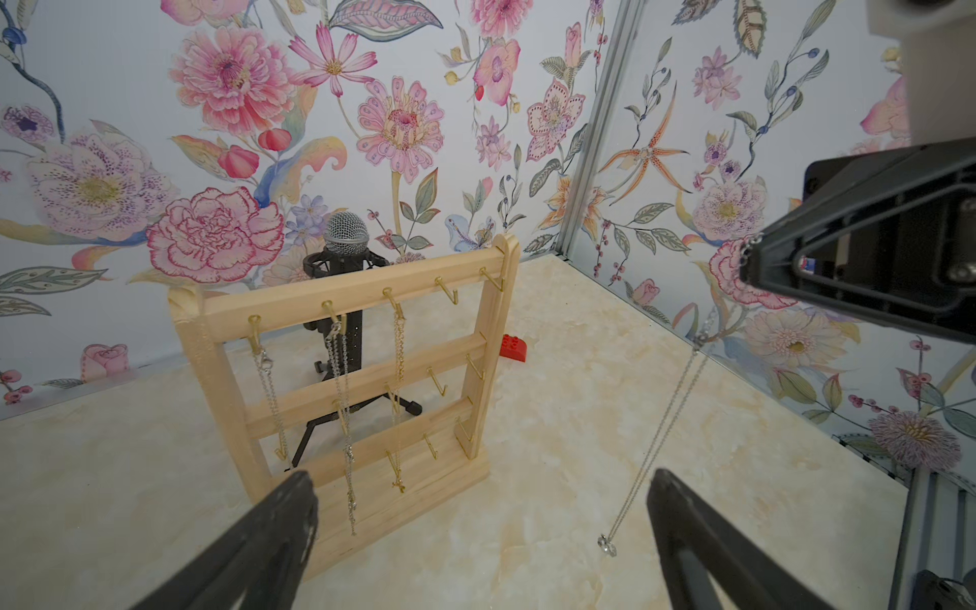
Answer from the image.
Prompt: To slide the pale wooden jewelry display stand @ (211,321) away from the centre of the photo, which side of it should I push, left or right?
Response: right

Prompt: To set a sponge in the same half of the image as the part of the pale wooden jewelry display stand @ (211,321), should the robot put it in the right or left half?
Response: left

